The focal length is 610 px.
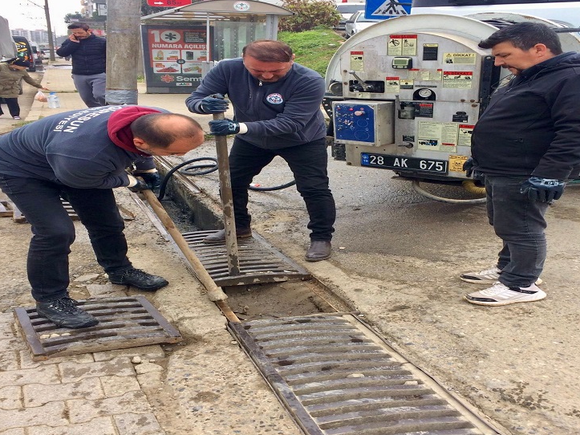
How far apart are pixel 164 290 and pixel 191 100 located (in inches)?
50.4

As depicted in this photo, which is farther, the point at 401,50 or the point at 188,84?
the point at 188,84

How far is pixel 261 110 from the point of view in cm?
425

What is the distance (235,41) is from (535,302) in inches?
510

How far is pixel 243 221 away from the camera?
16.1ft

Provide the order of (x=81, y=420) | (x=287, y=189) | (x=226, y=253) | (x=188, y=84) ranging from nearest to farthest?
(x=81, y=420) → (x=226, y=253) → (x=287, y=189) → (x=188, y=84)

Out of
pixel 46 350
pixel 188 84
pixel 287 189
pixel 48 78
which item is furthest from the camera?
pixel 48 78

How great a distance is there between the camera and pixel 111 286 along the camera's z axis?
4.01m

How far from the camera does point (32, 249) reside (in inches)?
129

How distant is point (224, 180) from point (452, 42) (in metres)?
1.98

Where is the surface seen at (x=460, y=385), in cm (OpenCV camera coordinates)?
(78, 77, 278)

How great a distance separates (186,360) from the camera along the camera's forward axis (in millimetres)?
2982

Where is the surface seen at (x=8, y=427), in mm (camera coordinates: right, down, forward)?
(-1088, 811, 2389)

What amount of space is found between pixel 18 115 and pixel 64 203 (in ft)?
25.0

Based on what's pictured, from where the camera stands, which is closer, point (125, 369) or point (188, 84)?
point (125, 369)

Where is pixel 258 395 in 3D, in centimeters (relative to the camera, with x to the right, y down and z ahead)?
(-14, 78, 267)

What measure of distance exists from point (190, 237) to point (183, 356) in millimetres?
2180

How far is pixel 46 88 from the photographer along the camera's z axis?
757 inches

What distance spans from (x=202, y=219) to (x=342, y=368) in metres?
3.50

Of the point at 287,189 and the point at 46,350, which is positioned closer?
the point at 46,350

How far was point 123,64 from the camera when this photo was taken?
254 inches

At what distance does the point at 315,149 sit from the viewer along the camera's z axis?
175 inches

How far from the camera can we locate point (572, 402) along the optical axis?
2608mm
